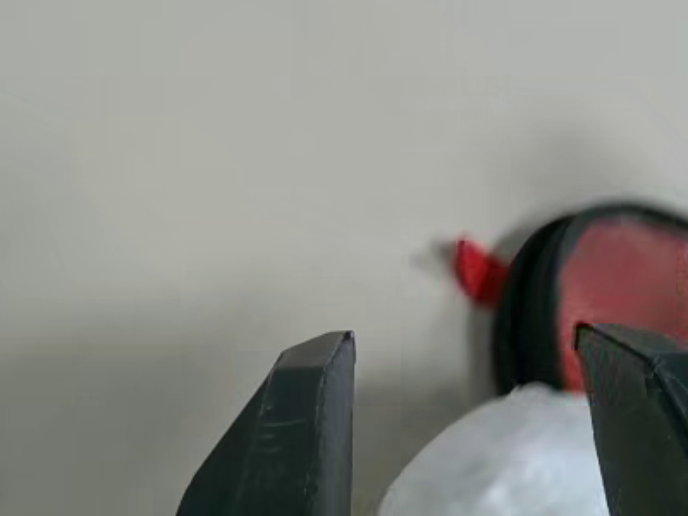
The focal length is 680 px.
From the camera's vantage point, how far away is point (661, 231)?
0.930ft

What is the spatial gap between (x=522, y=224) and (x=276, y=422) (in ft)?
0.731

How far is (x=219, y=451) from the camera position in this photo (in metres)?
0.071

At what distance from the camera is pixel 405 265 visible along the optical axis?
240mm

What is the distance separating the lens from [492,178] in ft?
0.939

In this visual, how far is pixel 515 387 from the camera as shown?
21.2 cm

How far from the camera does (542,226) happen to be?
0.888 ft

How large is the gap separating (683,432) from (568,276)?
18.0 cm

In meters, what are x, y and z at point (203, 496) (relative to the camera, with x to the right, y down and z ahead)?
(-0.014, 0.023, 0.067)

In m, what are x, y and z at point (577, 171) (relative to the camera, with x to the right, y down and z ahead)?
(0.110, -0.041, 0.313)

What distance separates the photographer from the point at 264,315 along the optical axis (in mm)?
204

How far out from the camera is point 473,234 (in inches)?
10.34

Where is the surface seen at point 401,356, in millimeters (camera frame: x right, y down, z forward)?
(19, 32, 217)

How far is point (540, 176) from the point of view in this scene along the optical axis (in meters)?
0.301
